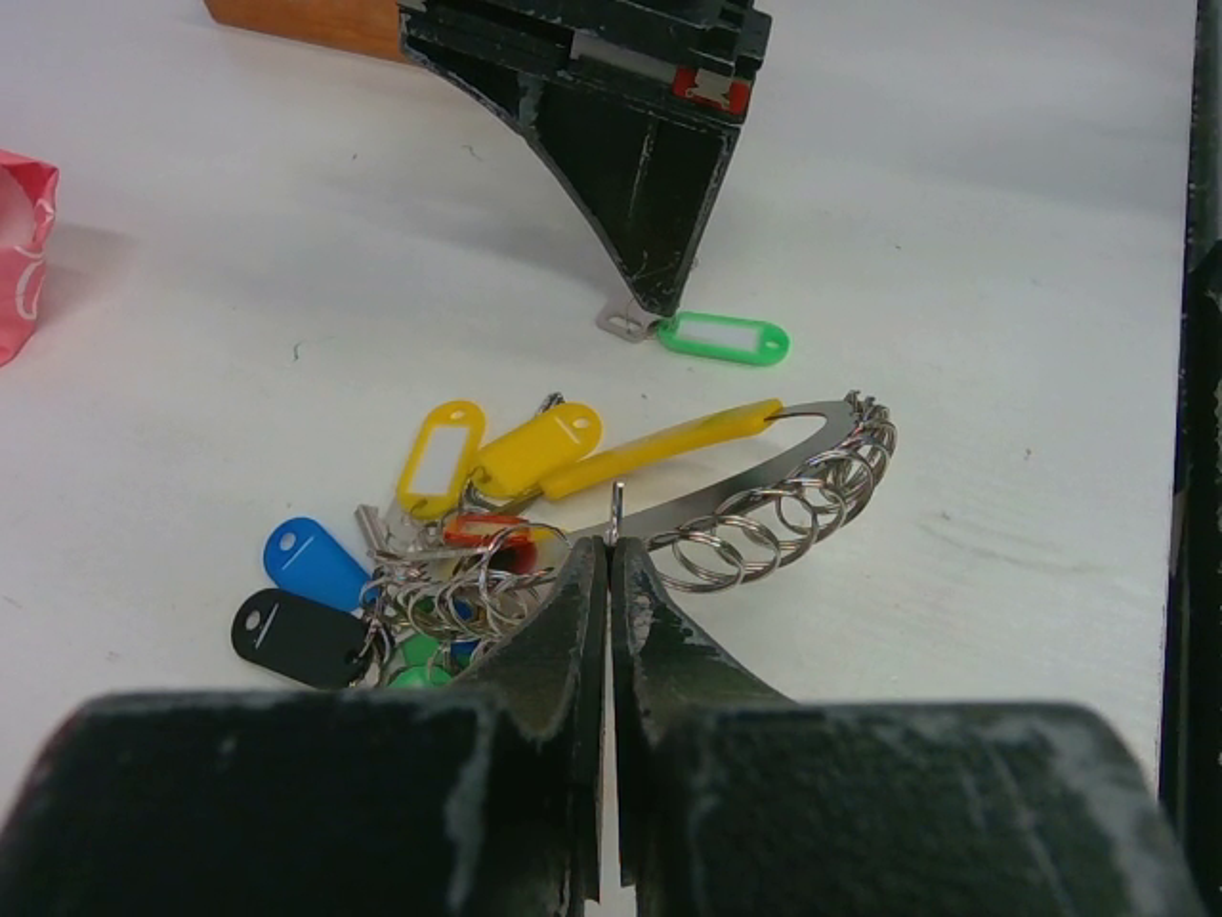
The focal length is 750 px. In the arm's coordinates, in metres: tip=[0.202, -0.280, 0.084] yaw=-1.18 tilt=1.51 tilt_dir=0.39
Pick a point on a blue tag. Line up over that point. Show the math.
Blue tag: at (308, 562)
Where the gripper would land: (635, 680)
Error right in the image ≈ -0.098 m
Error up in the image ≈ 0.037 m
Image right, in the arm's axes = (cos(yaw), sin(yaw)) = (cos(-1.18), sin(-1.18)) = (0.381, -0.925)
Image up, in the arm's axes = (-sin(yaw), cos(yaw)) = (0.925, 0.381)
Move = error right × image right + error up × image up = -0.098 × (0.381, -0.925) + 0.037 × (0.925, 0.381) = (-0.003, 0.105) m
Target = tip + move = (0.202, -0.280) + (-0.003, 0.105) = (0.199, -0.175) m
Length of the move = √((-0.003)² + 0.105²) = 0.105 m
Lined up before moving (within 0.02 m)? 0.105 ≥ 0.02, so no
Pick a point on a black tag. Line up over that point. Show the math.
Black tag: at (291, 635)
Where the gripper would land: (635, 680)
Error right in the image ≈ -0.098 m
Error up in the image ≈ 0.013 m
Image right, in the arm's axes = (cos(yaw), sin(yaw)) = (cos(-1.18), sin(-1.18)) = (0.381, -0.925)
Image up, in the arm's axes = (-sin(yaw), cos(yaw)) = (0.925, 0.381)
Move = error right × image right + error up × image up = -0.098 × (0.381, -0.925) + 0.013 × (0.925, 0.381) = (-0.025, 0.096) m
Target = tip + move = (0.202, -0.280) + (-0.025, 0.096) = (0.177, -0.184) m
Length of the move = √((-0.025)² + 0.096²) = 0.099 m
Lined up before moving (within 0.02 m)? 0.099 ≥ 0.02, so no
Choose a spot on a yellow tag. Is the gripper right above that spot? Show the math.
Yellow tag: at (434, 476)
Where the gripper would land: (635, 680)
Error right in the image ≈ -0.065 m
Error up in the image ≈ 0.070 m
Image right, in the arm's axes = (cos(yaw), sin(yaw)) = (cos(-1.18), sin(-1.18)) = (0.381, -0.925)
Image up, in the arm's axes = (-sin(yaw), cos(yaw)) = (0.925, 0.381)
Move = error right × image right + error up × image up = -0.065 × (0.381, -0.925) + 0.070 × (0.925, 0.381) = (0.040, 0.087) m
Target = tip + move = (0.202, -0.280) + (0.040, 0.087) = (0.242, -0.193) m
Length of the move = √(0.040² + 0.087²) = 0.096 m
Lined up (within 0.02 m)? 0.096 ≥ 0.02, so no
